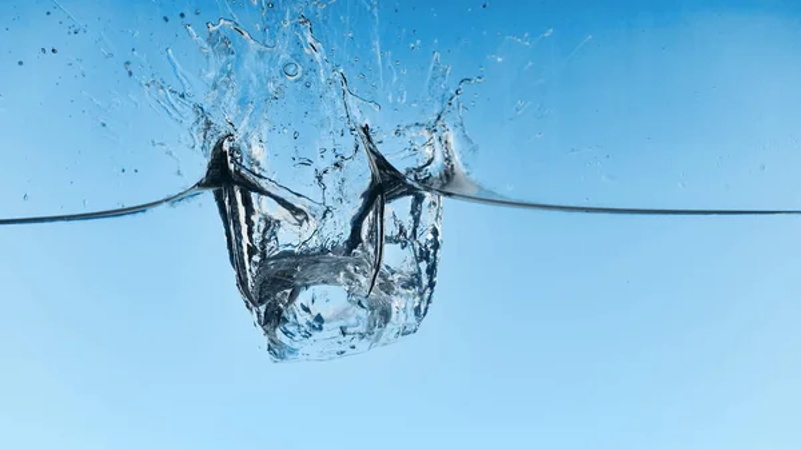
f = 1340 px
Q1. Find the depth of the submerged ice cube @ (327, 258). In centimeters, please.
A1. 22.1 cm

